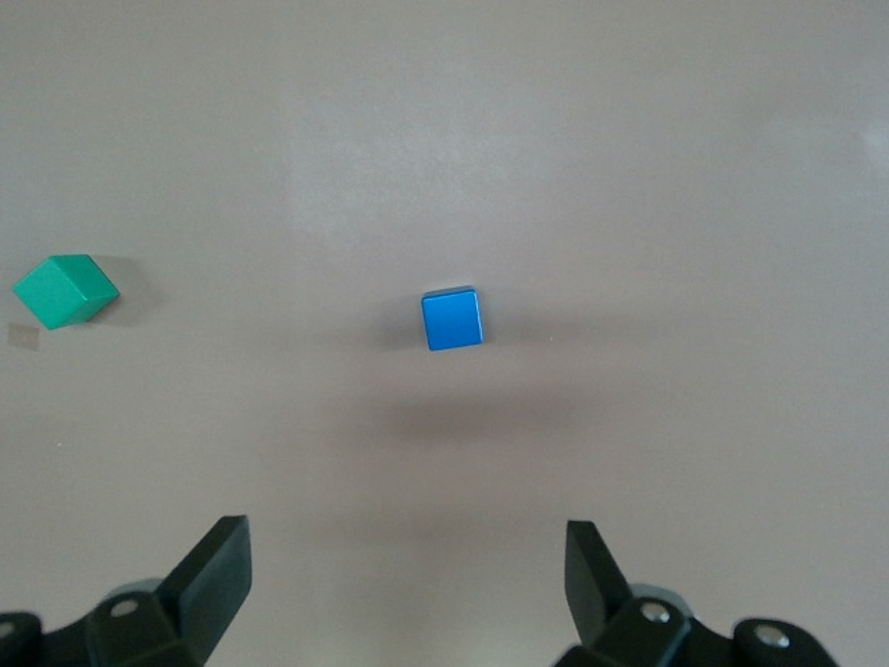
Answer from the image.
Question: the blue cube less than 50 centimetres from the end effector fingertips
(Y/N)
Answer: Y

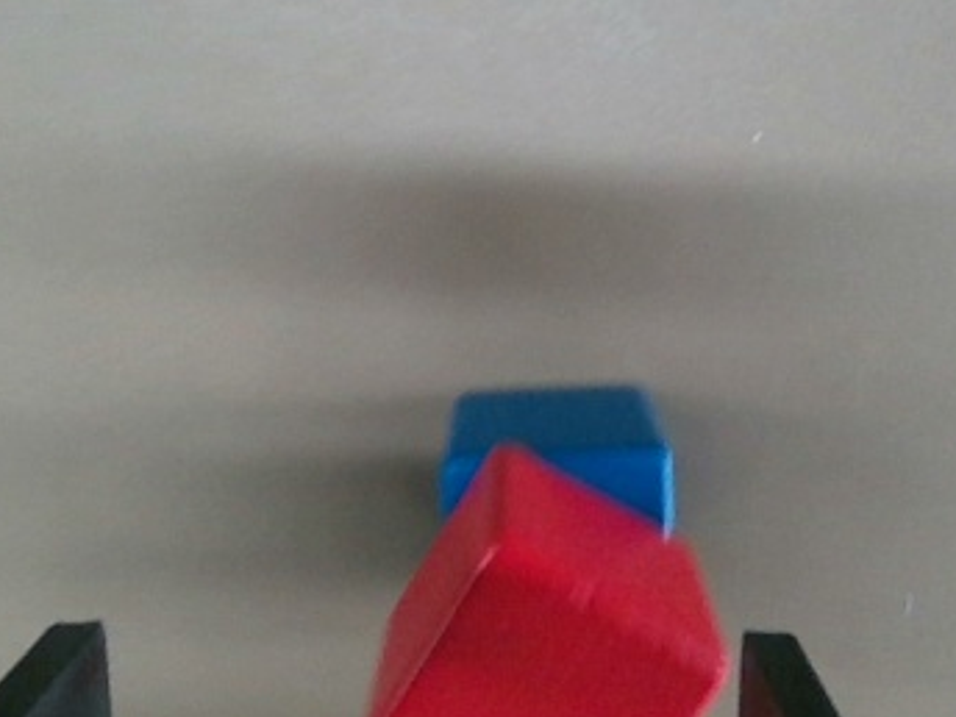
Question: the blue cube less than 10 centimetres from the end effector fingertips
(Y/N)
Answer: Y

